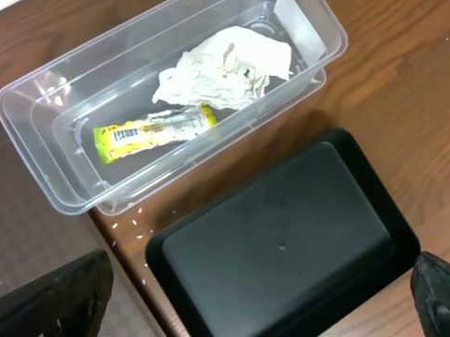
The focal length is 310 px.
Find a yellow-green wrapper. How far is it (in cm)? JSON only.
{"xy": [153, 134], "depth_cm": 34.6}
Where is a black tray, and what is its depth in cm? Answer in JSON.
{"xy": [279, 242], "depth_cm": 37.3}
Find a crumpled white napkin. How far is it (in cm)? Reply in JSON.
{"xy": [223, 70], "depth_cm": 36.9}
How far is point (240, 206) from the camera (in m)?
0.37
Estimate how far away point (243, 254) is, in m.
0.37
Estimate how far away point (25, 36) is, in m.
0.38
